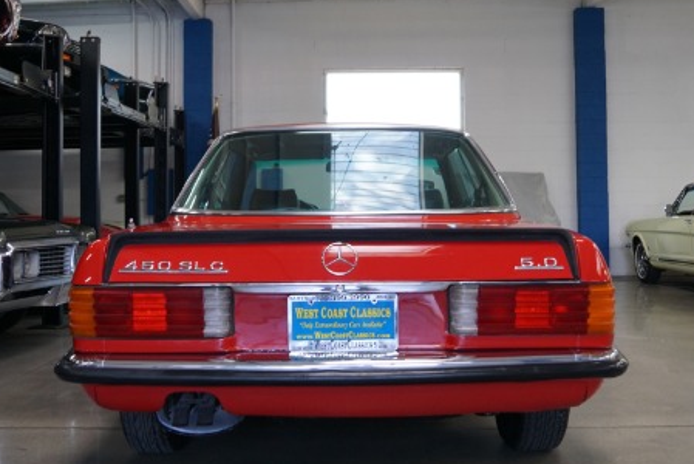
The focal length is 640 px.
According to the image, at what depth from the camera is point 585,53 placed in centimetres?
1057

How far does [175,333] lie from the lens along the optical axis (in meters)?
1.90

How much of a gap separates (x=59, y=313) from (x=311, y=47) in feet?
21.7

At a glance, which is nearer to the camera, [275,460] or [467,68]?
[275,460]

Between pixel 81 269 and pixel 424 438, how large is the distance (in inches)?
62.3

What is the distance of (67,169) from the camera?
36.2 ft

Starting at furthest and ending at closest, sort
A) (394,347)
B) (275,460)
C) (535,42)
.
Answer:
(535,42), (275,460), (394,347)

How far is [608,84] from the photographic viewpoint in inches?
419

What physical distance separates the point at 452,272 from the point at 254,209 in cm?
98

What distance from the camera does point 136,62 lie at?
11027mm

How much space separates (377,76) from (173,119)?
11.4ft

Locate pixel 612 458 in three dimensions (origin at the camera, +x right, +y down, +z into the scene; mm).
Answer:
(1044, 890, 2500)

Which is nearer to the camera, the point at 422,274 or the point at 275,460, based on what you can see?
the point at 422,274

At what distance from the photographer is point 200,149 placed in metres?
10.8

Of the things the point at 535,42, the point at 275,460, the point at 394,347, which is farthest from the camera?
the point at 535,42

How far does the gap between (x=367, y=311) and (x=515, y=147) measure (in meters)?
9.41

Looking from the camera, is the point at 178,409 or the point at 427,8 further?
the point at 427,8

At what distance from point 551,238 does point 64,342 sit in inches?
173

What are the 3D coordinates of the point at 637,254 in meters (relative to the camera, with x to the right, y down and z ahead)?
(4.40, 0.34, 9.74)

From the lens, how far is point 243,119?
36.0 ft

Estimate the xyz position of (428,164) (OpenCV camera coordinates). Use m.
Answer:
(0.35, -0.29, 2.76)

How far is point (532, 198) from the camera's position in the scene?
34.2 feet

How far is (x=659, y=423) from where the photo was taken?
9.66 feet
